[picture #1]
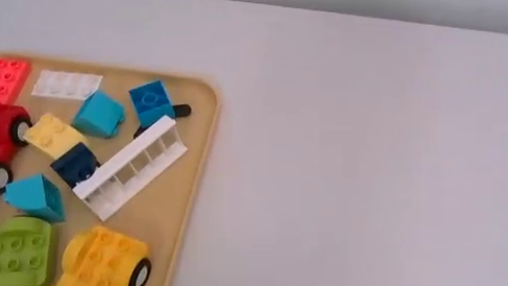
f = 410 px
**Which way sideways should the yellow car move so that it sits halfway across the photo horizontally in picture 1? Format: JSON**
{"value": "right"}

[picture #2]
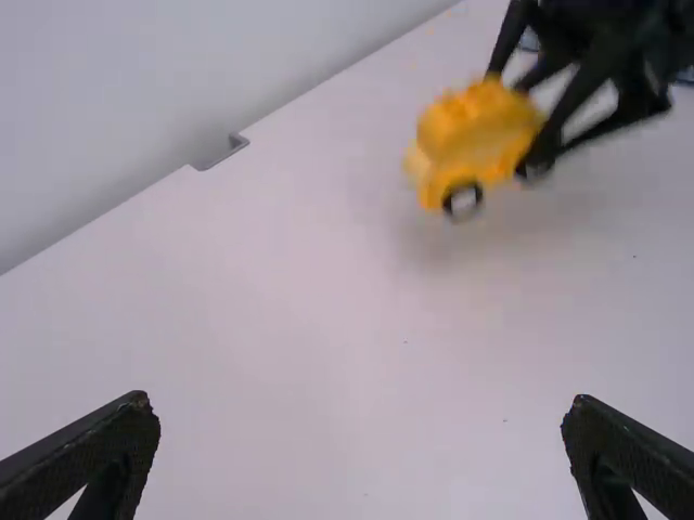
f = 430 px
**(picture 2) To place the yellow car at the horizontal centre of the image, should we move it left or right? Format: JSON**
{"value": "left"}

